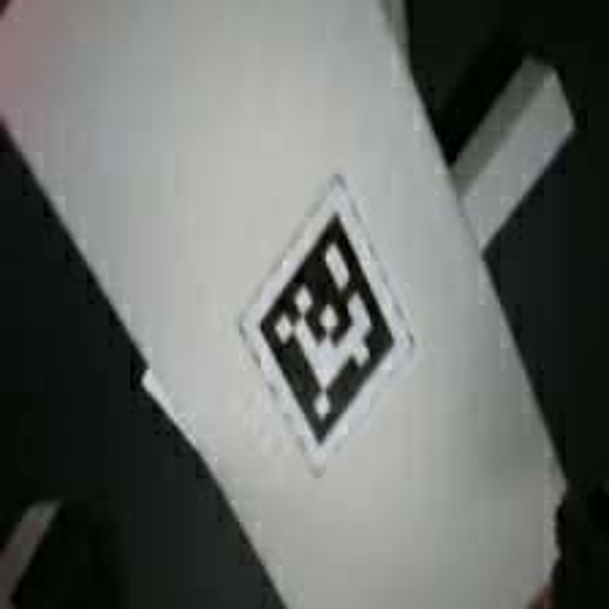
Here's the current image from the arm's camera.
- Which is farther away in this picture, the surface at (558, 333) or the surface at (164, 42)? Tell me briefly.
- Probably the surface at (558, 333).
- Checking: how far is the surface at (164, 42) from the surface at (542, 354) (centimeters)? Roughly is fine. Tell me briefly.
- Best guess: 27 cm.
- distance camera the surface at (542, 354)
Measure in centimeters. Roughly is fine. Tell me briefly.
- Looks like 27 cm.
- Tell me which of the surface at (512, 392) and the surface at (161, 414) sits nearer to the lens. Answer in a sentence.
- The surface at (512, 392) is closer.
- What's the range from the camera to the surface at (167, 44) (centimeters)? Roughly is fine. Tell me briefly.
- Approximately 7 cm.
